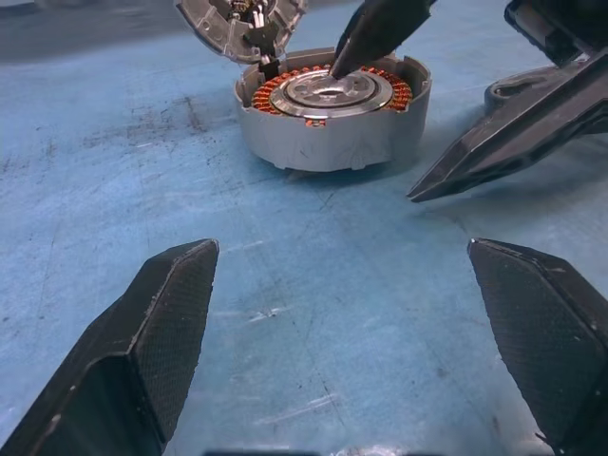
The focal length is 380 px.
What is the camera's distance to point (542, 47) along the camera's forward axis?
151 millimetres

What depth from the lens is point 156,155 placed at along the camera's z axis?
0.203 meters

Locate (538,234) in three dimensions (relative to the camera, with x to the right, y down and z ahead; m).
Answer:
(0.088, 0.001, 0.139)

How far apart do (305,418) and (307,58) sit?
18.6cm

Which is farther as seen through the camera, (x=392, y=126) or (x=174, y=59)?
(x=174, y=59)

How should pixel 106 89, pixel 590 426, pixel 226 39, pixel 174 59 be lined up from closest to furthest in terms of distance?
pixel 590 426 < pixel 226 39 < pixel 106 89 < pixel 174 59

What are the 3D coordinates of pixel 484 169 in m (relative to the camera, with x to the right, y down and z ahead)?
(0.063, -0.021, 0.130)

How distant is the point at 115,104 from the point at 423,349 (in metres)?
0.256

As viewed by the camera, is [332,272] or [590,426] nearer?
[590,426]

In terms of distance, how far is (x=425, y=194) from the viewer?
0.142 metres

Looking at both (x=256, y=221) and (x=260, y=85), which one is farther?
(x=260, y=85)

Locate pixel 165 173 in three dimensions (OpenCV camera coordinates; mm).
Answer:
(-70, -29, 190)

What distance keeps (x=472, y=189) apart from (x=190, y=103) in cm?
18.6

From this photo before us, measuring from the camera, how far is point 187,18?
0.167m

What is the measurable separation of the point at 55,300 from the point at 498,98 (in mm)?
221

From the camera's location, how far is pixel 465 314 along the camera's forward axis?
116 mm

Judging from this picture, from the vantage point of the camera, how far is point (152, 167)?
0.195 meters

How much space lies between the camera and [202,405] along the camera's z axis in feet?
0.333

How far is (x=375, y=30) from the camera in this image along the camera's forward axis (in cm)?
16.3

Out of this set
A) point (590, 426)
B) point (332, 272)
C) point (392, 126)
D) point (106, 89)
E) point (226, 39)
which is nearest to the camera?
point (590, 426)

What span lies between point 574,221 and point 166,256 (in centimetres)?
14.7

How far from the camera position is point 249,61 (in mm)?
195

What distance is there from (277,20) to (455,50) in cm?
16.3
